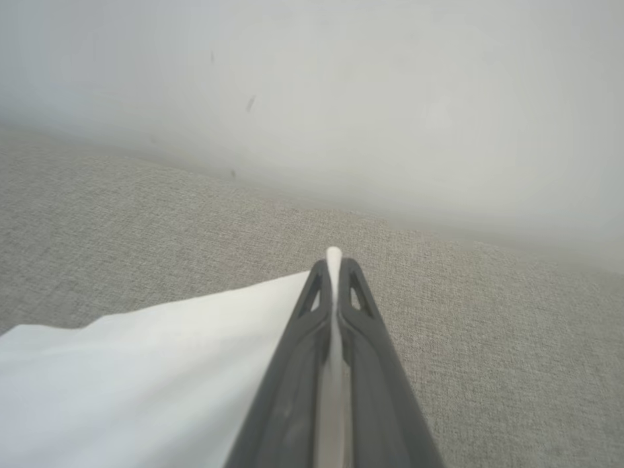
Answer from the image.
> Estimate how far from the lens pixel [112, 211] is.
That's 21.7 cm.
> Which sits closer to the camera, pixel [428, 299] or pixel [4, 36], in this frame?
Going with pixel [428, 299].
> Next, the distance between pixel [112, 211] and pixel [256, 236].
About 9.2 cm, straight-line.
> What is the depth value of pixel [143, 180]?
Around 24.6 cm.
